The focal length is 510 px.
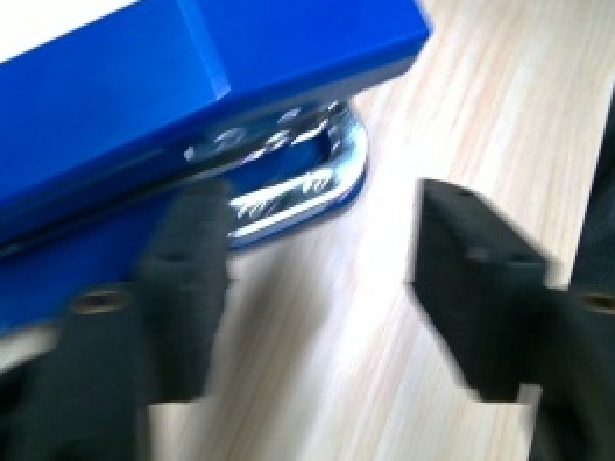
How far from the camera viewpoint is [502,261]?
0.252 feet

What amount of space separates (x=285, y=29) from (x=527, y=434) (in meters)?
0.128

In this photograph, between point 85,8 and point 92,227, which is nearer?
point 92,227

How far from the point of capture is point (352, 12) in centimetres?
8.7

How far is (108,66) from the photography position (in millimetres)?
82

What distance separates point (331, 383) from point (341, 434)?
0.51 inches

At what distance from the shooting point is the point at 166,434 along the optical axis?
0.120 m

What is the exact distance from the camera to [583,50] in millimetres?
185

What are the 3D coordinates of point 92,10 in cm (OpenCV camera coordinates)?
(-5.9, -6.1, 13.6)

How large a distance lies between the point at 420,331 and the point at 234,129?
3.25 inches

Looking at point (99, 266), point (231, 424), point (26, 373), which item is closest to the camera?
point (26, 373)

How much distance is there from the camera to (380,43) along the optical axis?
0.087 meters

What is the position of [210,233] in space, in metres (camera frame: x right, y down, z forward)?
(-0.017, 0.001, 0.086)

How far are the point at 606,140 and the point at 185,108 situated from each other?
0.197 meters

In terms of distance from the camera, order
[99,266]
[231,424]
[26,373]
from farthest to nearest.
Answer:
1. [231,424]
2. [99,266]
3. [26,373]

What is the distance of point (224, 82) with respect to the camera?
82 millimetres

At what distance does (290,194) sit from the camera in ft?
0.429

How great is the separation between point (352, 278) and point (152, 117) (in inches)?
3.03

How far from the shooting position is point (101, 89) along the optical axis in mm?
82

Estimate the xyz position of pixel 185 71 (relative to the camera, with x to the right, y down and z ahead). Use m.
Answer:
(-0.020, -0.026, 0.082)

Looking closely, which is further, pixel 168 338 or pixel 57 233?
pixel 57 233

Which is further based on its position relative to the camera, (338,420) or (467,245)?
(338,420)

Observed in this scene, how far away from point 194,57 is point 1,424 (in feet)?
0.197
